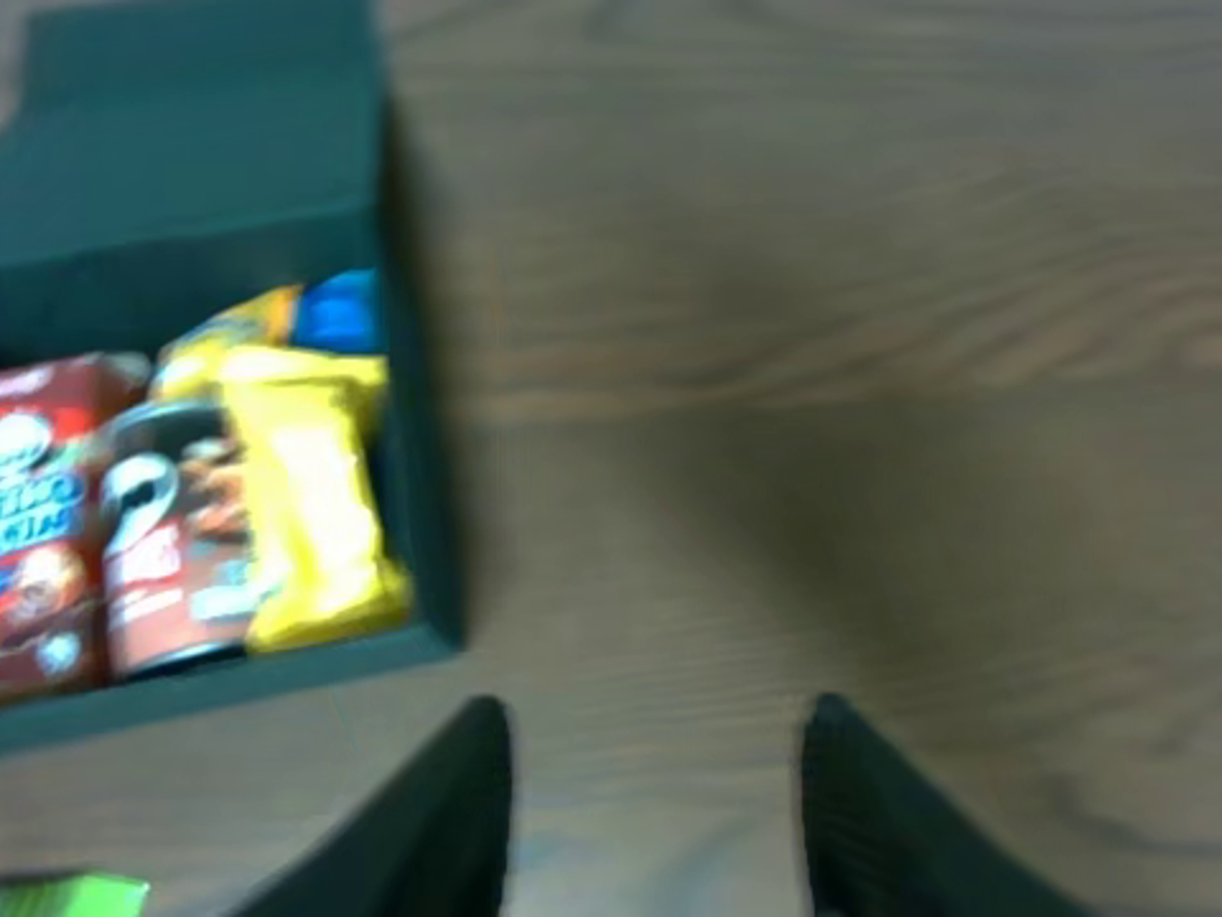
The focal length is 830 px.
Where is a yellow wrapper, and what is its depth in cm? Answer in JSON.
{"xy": [339, 597], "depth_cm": 29.5}
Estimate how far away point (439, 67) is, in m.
0.476
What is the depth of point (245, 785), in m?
0.334
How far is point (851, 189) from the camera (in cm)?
45.4
